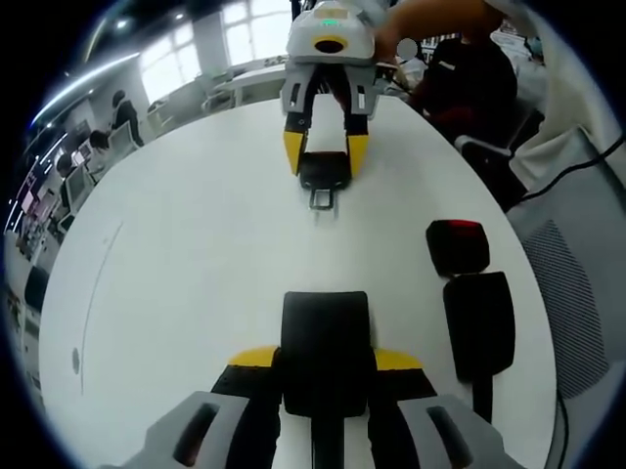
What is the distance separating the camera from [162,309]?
0.142 metres

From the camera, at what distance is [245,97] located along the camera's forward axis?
1.705 m

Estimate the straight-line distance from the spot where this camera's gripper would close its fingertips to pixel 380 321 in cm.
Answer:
4.2

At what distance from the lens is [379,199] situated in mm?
200

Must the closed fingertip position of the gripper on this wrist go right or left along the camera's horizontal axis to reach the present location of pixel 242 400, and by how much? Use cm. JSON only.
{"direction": "left", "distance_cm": 3.2}

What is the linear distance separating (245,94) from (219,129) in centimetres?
201.7

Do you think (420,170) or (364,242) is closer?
(364,242)

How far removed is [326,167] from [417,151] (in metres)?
0.158

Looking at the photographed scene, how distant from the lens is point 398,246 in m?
0.168

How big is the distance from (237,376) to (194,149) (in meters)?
0.422

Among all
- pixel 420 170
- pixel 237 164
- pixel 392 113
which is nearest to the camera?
pixel 420 170

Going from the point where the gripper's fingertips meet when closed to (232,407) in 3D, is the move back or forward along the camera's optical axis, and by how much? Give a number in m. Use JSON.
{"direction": "back", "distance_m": 0.066}

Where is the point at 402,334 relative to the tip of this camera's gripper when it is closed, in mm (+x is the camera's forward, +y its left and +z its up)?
(11, -51, 0)

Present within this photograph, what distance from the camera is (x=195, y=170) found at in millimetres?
268

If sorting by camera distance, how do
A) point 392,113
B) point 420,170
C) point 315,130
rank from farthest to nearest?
point 392,113 → point 315,130 → point 420,170

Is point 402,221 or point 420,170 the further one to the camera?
point 420,170

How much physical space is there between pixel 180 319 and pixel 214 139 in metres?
0.362

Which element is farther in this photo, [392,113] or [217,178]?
[392,113]

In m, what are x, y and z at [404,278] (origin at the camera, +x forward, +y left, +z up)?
(0.151, -0.063, -0.023)

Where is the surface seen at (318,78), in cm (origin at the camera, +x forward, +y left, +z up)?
(16.8, 0.5, 18.5)

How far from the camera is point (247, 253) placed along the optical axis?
0.560 ft

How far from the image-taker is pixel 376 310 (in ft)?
0.455

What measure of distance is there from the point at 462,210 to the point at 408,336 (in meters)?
0.154

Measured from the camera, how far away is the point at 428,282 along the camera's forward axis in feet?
0.482

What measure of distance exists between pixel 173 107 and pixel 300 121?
2.740m

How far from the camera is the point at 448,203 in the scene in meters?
0.195

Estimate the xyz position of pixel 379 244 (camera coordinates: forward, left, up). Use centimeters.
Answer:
(17.0, -4.7, 0.4)
